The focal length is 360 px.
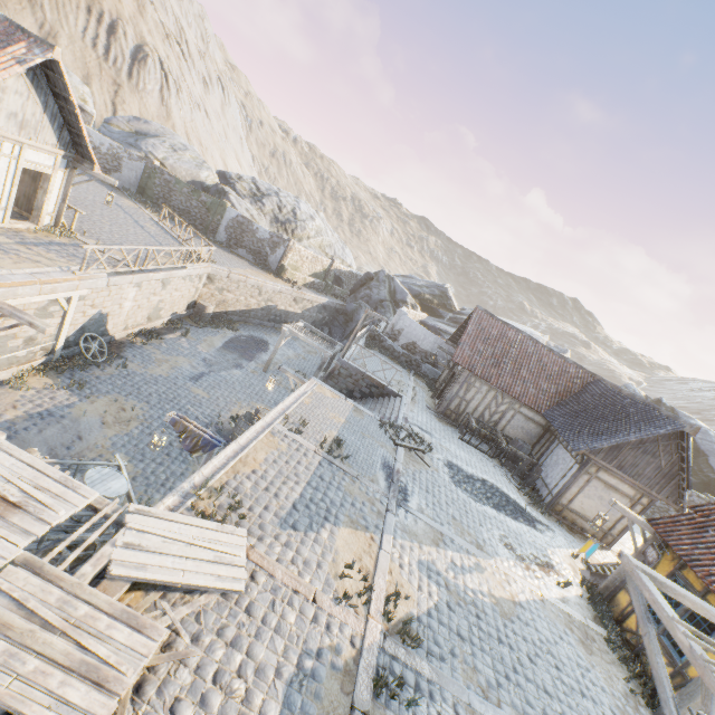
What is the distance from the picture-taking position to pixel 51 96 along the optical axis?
462 inches

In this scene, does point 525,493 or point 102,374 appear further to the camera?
point 525,493

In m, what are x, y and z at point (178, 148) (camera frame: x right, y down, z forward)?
(-16.25, -18.99, 32.41)

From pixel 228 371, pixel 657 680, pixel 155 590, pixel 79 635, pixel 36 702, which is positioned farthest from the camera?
pixel 228 371

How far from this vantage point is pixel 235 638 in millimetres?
5156

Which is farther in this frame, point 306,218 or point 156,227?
point 306,218

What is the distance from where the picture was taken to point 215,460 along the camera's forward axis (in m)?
7.90

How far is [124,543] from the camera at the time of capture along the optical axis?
5.25 m

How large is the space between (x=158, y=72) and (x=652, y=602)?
69392 millimetres

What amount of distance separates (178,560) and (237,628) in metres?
1.34

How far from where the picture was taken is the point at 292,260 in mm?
30922

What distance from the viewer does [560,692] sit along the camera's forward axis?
7316mm

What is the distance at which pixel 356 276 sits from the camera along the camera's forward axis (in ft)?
127

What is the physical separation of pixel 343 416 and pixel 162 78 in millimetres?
60773

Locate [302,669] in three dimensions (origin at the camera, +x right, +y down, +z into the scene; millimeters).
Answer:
(-812, 4582, 5246)

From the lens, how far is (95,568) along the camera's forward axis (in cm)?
484

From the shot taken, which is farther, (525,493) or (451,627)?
(525,493)

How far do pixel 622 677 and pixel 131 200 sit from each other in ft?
116

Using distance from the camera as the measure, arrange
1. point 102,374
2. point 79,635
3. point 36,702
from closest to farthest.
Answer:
point 36,702 → point 79,635 → point 102,374

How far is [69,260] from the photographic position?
1291 cm

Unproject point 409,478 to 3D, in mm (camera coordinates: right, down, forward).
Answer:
(1712, 3995, 11781)

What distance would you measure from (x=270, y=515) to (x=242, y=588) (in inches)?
70.0

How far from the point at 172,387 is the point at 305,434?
7.60 meters
